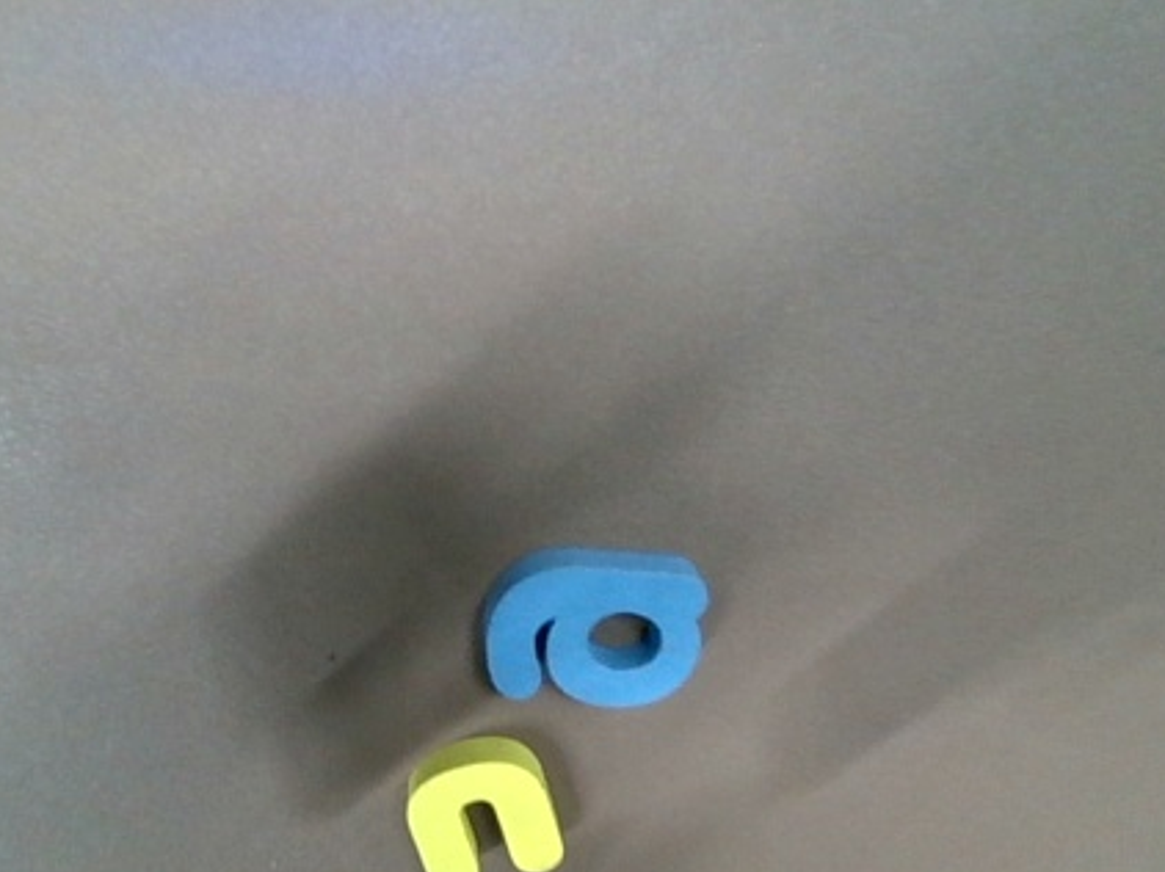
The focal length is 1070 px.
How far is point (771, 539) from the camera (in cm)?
16.7
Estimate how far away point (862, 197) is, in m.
0.149
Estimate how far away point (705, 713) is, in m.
0.178
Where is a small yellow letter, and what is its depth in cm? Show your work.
Position in the image: (492, 774)
Edges: (410, 830), (549, 795)
Apparent span = sqrt((549 - 410)**2 + (830 - 795)**2) = 143 px
Actual span ~ 2.4 cm
Distance from the camera = focal length * actual span / apparent span = 1070 * 2.4 / 143 = 18.0 cm
